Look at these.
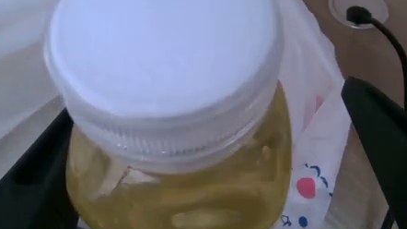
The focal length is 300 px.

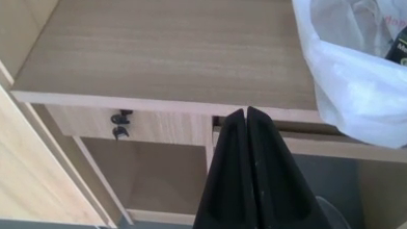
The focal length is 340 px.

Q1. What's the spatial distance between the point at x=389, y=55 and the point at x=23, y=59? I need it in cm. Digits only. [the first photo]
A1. 32.9

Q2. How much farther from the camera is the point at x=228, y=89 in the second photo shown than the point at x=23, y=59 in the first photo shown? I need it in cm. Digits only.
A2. 31.5

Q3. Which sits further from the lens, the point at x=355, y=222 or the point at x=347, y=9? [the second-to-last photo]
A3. point at x=347, y=9

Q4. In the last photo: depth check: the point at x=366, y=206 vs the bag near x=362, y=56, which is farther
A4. point at x=366, y=206

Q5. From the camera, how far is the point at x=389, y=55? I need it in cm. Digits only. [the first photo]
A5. 29.9

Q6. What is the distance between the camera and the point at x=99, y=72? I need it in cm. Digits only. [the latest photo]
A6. 56.1

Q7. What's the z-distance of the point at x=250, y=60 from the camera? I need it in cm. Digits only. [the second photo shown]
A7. 57.4

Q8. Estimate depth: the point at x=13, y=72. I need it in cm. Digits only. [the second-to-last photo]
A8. 21.8

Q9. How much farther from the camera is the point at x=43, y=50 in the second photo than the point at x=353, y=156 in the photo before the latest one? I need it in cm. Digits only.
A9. 35.1

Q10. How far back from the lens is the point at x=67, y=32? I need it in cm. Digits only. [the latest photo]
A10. 62.0

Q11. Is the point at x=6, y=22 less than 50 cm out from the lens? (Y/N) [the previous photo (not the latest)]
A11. Y

